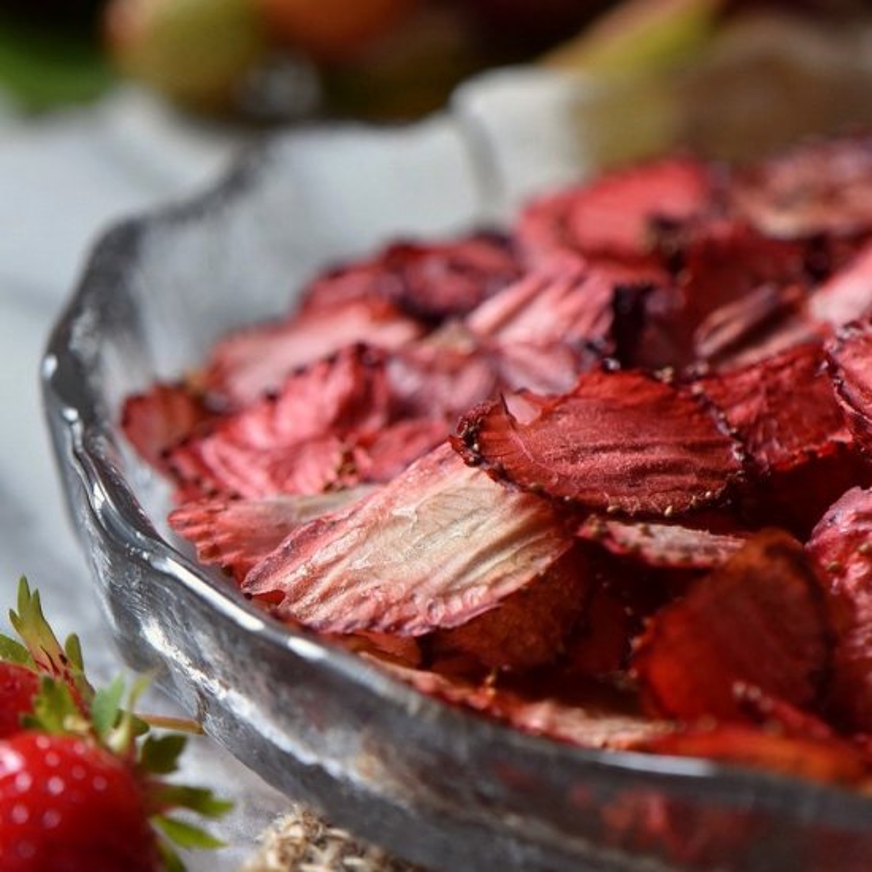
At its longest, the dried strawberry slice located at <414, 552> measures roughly 31 mm.
